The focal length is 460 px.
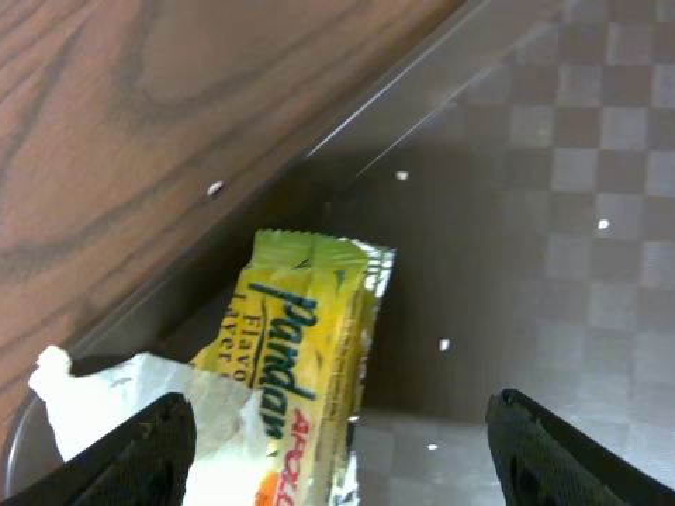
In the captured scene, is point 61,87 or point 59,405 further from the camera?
point 61,87

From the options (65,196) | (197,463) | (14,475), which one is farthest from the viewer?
(65,196)

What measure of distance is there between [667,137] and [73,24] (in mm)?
209

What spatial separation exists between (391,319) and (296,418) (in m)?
0.041

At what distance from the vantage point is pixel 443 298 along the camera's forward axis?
13.6 centimetres

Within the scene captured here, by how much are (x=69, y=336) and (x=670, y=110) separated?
0.679 feet

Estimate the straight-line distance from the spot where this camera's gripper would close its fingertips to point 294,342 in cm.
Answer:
3.0

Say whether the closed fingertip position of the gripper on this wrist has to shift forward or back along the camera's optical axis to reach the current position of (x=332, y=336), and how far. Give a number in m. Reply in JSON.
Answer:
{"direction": "forward", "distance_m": 0.025}

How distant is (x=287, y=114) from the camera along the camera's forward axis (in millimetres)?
153

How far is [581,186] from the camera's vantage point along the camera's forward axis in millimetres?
130

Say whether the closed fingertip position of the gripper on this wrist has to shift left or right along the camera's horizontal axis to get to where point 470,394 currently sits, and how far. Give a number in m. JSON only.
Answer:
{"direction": "right", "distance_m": 0.040}

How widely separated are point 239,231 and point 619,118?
4.67 inches

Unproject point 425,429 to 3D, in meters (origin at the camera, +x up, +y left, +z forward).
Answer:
(-0.052, -0.026, 0.135)

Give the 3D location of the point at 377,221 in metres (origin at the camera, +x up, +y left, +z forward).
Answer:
(0.010, -0.012, 0.142)

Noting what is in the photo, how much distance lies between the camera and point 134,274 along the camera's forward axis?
161mm

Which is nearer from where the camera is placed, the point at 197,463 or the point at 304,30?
the point at 197,463

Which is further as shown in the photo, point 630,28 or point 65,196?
point 65,196

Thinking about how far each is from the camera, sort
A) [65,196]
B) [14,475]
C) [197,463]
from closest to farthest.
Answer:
[197,463], [14,475], [65,196]

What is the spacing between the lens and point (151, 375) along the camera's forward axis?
4.99 inches

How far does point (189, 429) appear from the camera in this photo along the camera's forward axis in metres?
0.096

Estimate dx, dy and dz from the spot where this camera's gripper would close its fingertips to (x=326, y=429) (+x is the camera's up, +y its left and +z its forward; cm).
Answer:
(-1.2, 0.1, 2.3)

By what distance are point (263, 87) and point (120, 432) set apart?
12.0 cm

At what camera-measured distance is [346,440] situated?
0.398 feet

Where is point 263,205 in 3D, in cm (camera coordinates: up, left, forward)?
(1.5, 2.4, 14.9)

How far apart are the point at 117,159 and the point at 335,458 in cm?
12.9

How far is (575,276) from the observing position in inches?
5.08

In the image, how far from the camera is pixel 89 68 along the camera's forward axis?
0.567ft
